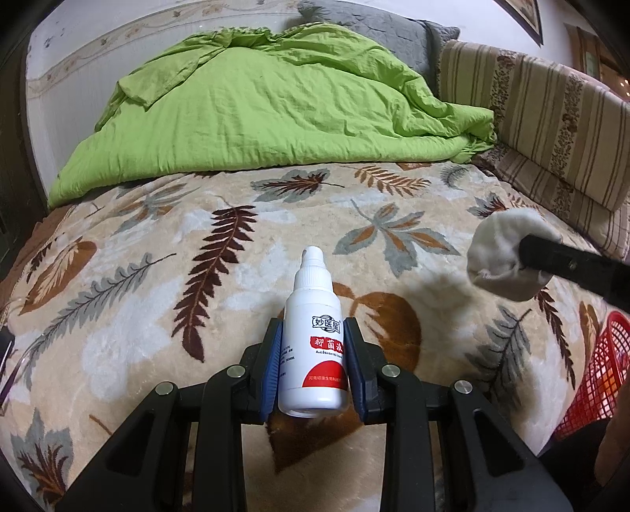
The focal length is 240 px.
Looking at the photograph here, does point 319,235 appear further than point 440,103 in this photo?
No

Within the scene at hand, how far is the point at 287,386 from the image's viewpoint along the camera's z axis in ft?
0.277

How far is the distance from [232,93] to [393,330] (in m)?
0.547

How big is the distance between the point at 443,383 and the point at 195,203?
1.071 feet

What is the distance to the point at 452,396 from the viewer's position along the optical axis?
0.199 feet

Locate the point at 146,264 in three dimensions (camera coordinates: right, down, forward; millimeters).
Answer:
(-180, 2, 217)

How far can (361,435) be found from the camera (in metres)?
0.114

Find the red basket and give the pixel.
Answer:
[591,374]

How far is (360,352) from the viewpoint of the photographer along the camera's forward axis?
3.52 inches

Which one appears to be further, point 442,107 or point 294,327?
point 442,107

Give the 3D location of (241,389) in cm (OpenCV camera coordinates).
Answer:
(-2.5, 4.4, 7.2)

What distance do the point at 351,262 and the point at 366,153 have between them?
0.340 m

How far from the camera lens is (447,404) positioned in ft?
0.202

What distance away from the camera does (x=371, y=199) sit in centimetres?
35.2

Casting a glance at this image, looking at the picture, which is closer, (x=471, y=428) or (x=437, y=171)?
(x=471, y=428)

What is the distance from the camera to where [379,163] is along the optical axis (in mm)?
496

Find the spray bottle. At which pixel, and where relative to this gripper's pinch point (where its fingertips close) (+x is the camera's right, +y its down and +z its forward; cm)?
(313, 335), offset (0.0, -0.4, -3.3)

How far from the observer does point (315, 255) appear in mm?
147

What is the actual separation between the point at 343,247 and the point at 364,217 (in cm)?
7.4
